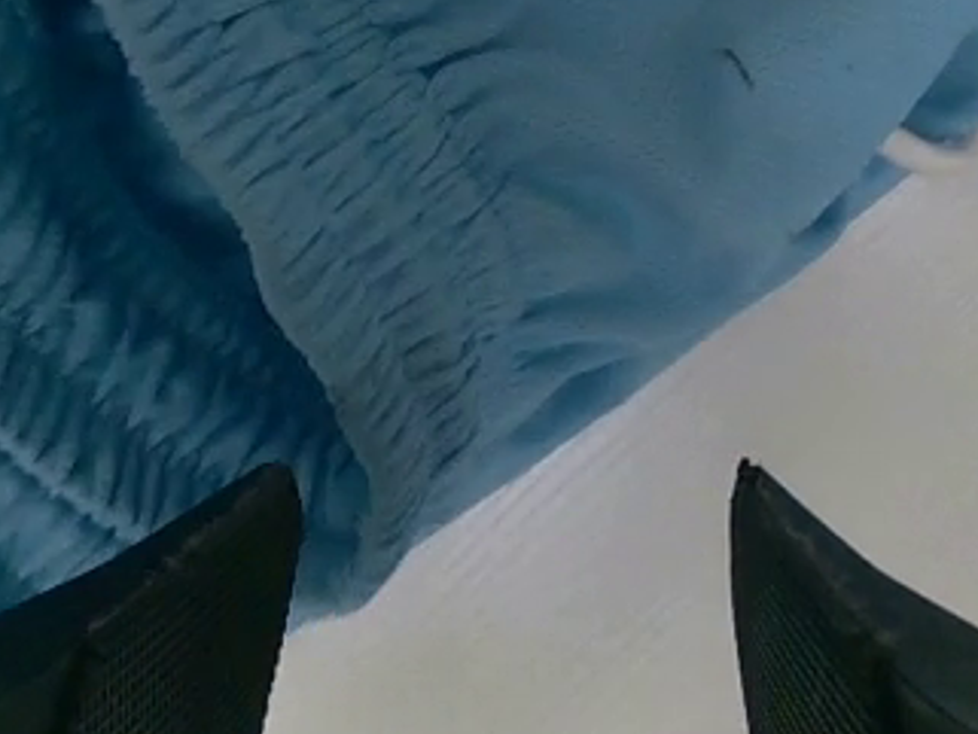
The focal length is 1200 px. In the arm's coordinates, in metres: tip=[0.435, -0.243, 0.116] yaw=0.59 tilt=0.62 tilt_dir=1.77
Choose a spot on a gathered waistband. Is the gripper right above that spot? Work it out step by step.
Gathered waistband: at (236, 68)
Spot straight below the gripper: (466, 414)
Error right in the picture ≈ -0.029 m
Error up in the picture ≈ 0.050 m
Picture right, in the arm's axes = (cos(yaw), sin(yaw)) = (cos(0.59), sin(0.59)) = (0.831, 0.556)
Picture up, in the arm's axes = (-sin(yaw), cos(yaw)) = (-0.556, 0.831)
Move = error right × picture right + error up × picture up = -0.029 × (0.831, 0.556) + 0.050 × (-0.556, 0.831) = (-0.052, 0.025) m
Goal = tip + move = (0.435, -0.243) + (-0.052, 0.025) = (0.383, -0.218) m
Length of the move = √((-0.052)² + 0.025²) = 0.058 m
Lined up (within 0.02 m)? 0.058 ≥ 0.02, so no
